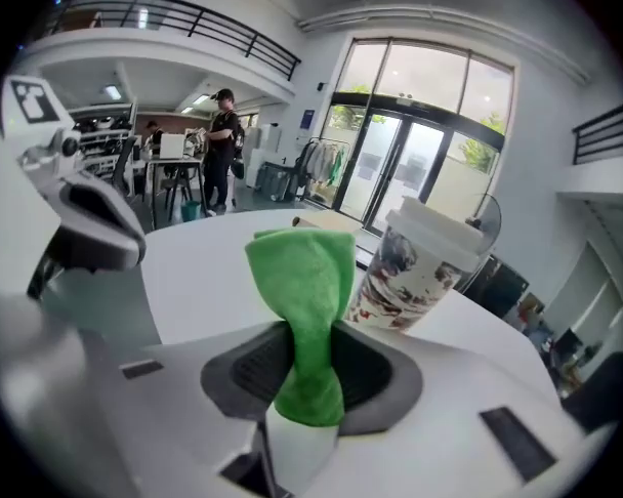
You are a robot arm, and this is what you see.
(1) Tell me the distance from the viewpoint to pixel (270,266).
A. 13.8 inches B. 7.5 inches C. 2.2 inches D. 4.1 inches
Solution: D. 4.1 inches
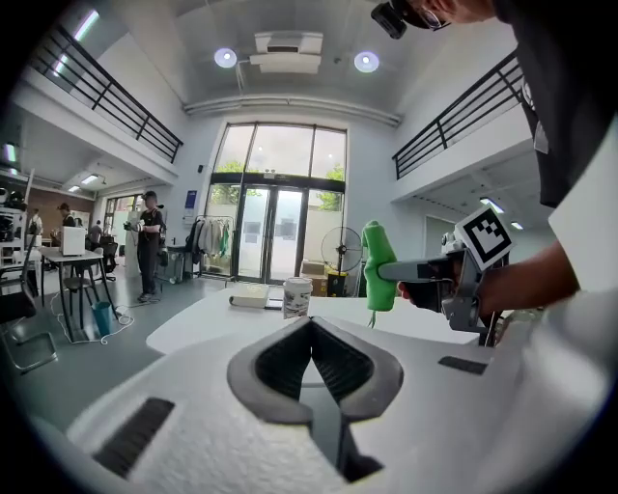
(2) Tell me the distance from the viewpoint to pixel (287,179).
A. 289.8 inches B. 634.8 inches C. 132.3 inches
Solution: C. 132.3 inches
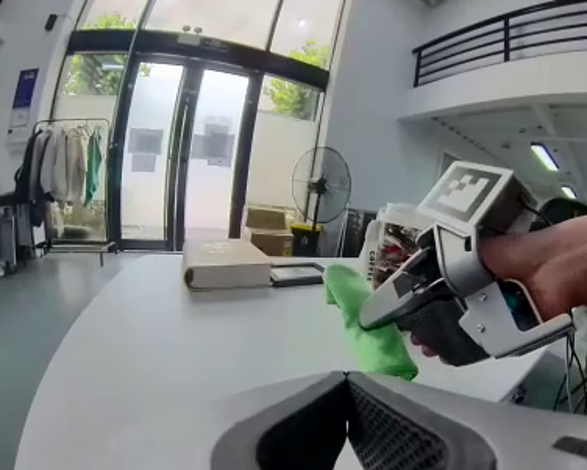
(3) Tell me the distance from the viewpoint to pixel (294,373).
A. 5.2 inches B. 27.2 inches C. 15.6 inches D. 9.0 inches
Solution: D. 9.0 inches
